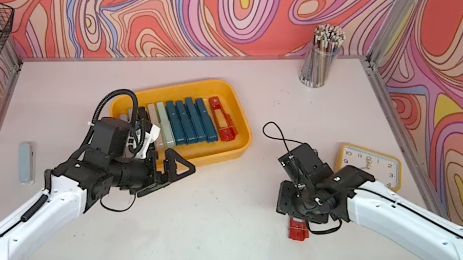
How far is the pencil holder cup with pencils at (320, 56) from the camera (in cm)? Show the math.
Real size ≈ 19.9 cm
Edge pixels: (309, 86), (332, 25)
Size in the image = √((332 − 309)² + (86 − 25)²) = 65 px
Focal length ≈ 380 px
Distance from the camera = focal length × real size ÷ size in the image = 380 × 19.9 ÷ 65 = 116.3 cm
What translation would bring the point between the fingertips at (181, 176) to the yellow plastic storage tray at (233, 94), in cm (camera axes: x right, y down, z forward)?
14.7, -17.5, 25.5
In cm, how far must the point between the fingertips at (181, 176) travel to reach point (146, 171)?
10.2
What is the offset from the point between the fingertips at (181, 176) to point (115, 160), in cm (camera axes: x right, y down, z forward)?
-12.4, -5.1, -10.1
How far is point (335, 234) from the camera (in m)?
0.676
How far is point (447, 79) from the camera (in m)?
0.934
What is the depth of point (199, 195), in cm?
93.4
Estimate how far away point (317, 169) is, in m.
0.673
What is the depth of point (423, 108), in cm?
102.5
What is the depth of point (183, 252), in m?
0.849
